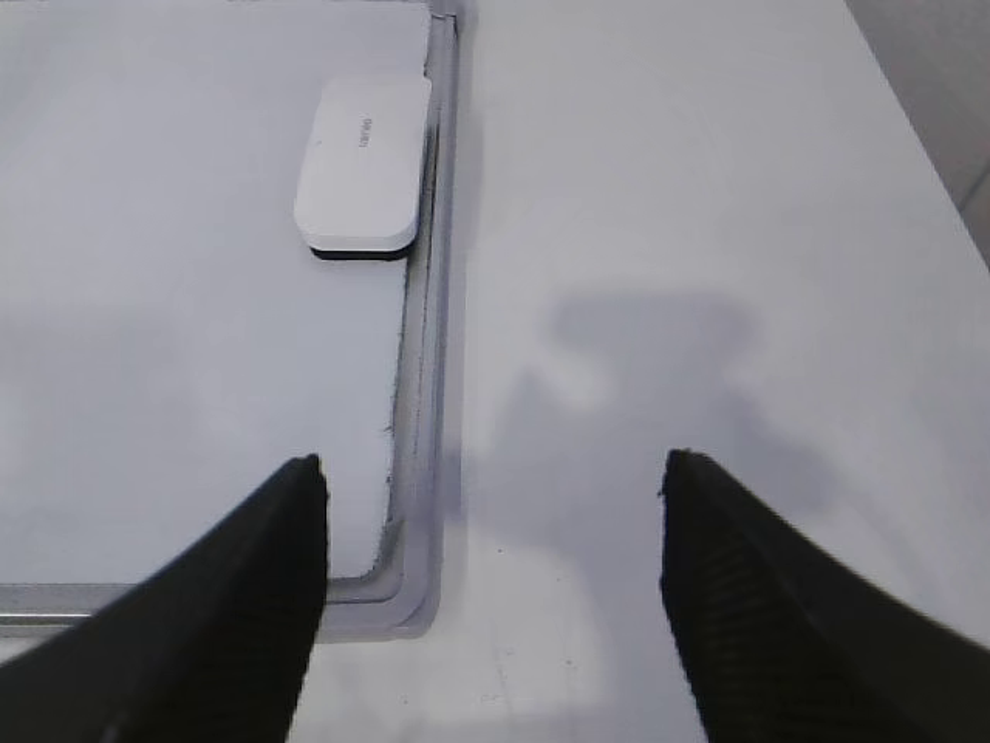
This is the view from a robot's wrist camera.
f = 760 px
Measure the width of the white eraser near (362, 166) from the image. My estimate is 62 mm.
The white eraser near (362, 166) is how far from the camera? Somewhere near 398 mm.
